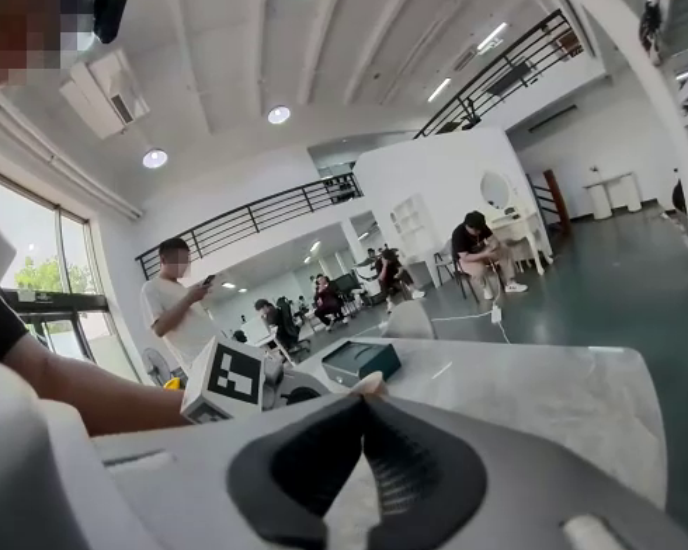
Prompt: What depth would a depth sensor at the camera report for the surface at column 259, row 326? Answer in a sentence.
Response: The camera depth at the surface at column 259, row 326 is 8.1 ft.

Prompt: Is the surface at column 193, row 275 less than 7 ft from the camera? True or false?
Response: false

Prompt: Can you estimate how far the surface at column 379, row 316 is from the surface at column 427, row 184? Answer in a sentence.
Response: The distance from the surface at column 427, row 184 to the surface at column 379, row 316 is 9.0 ft.

